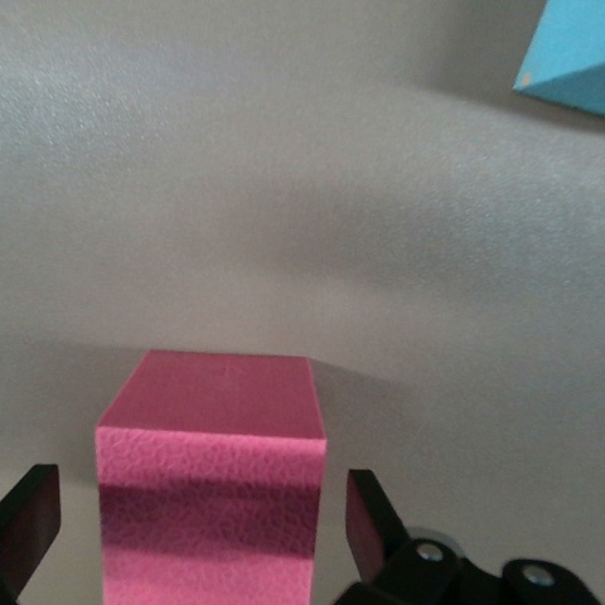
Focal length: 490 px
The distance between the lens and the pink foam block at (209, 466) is 13cm.
